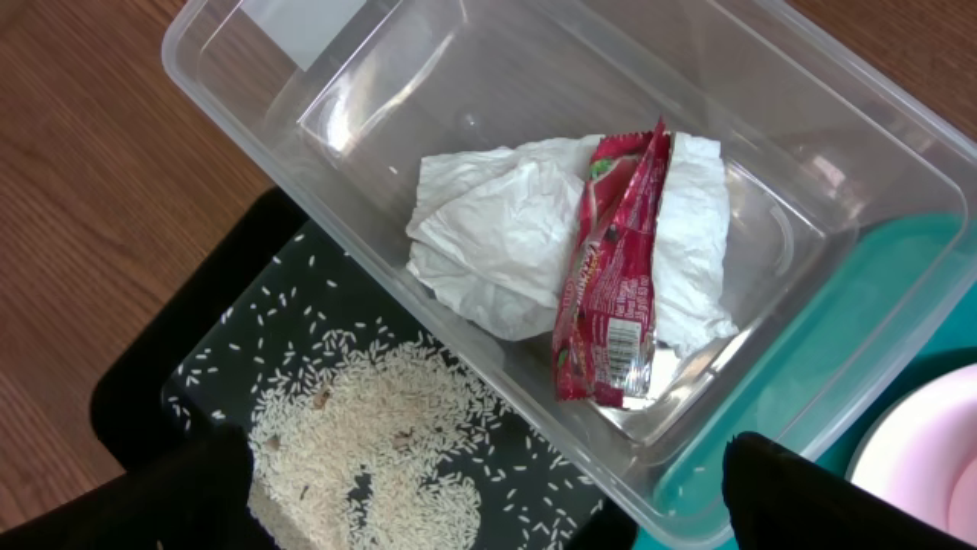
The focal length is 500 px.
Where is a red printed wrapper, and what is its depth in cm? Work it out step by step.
Pixel: (605, 315)
Edges: (598, 401), (620, 137)
Apparent span = √((620 - 598)² + (401 - 137)²) = 265 px
Physical span ≈ 12.9 cm
Distance = focal length × physical span / apparent span = 500 × 12.9 / 265 = 24.3 cm
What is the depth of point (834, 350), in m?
0.267
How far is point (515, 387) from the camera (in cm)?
19.6
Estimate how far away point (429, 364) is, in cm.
29.8
